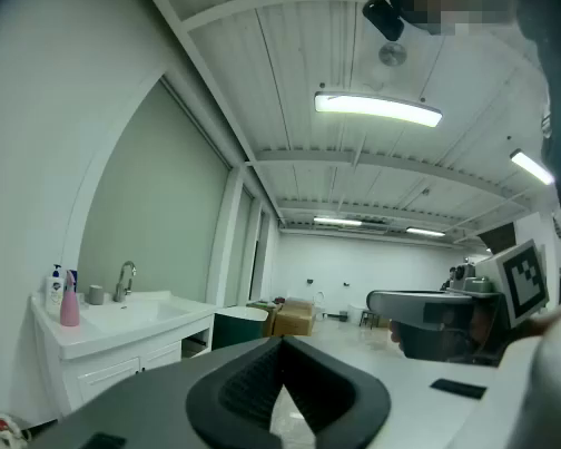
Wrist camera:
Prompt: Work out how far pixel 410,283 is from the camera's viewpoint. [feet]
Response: 13.6

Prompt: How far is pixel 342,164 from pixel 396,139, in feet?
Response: 2.8

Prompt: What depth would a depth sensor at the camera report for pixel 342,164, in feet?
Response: 7.9

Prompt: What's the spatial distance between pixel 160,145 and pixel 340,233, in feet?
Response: 15.1

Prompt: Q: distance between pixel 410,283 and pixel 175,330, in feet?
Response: 19.0

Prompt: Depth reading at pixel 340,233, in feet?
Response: 15.7

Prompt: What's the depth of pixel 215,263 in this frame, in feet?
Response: 6.7

